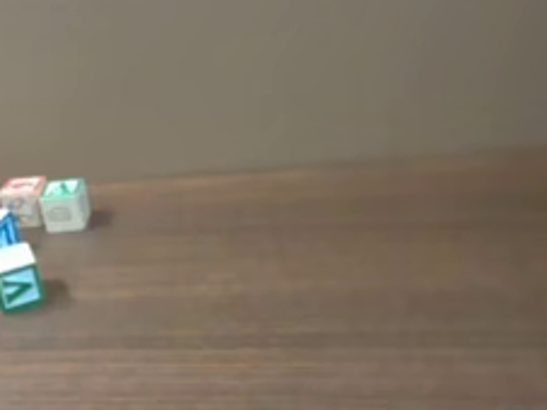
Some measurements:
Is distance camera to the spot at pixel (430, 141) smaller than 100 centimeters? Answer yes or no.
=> Yes
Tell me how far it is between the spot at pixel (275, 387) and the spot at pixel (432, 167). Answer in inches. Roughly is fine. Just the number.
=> 11
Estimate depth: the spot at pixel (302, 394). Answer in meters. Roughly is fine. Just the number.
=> 0.40
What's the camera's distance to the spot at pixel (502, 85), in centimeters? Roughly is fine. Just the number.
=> 62
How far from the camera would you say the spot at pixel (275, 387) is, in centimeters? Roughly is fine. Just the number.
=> 41
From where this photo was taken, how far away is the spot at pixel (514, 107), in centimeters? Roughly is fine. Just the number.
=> 63
